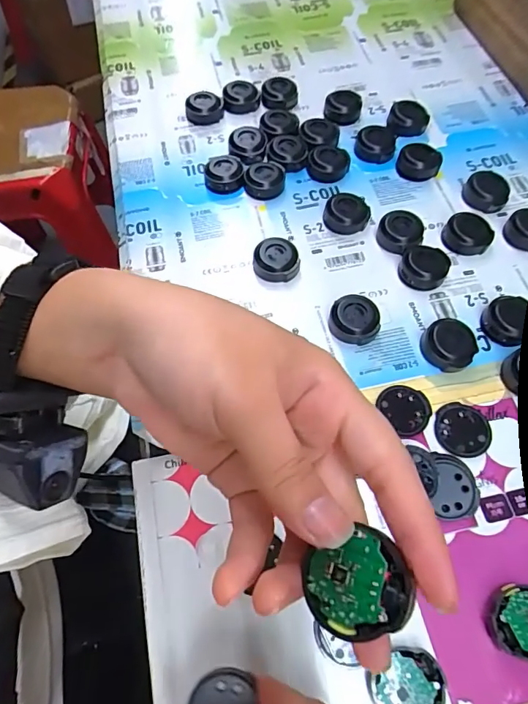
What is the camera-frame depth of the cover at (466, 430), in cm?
25.2
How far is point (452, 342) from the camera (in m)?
0.264
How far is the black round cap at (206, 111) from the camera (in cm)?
37.4
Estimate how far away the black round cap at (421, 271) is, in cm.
29.9
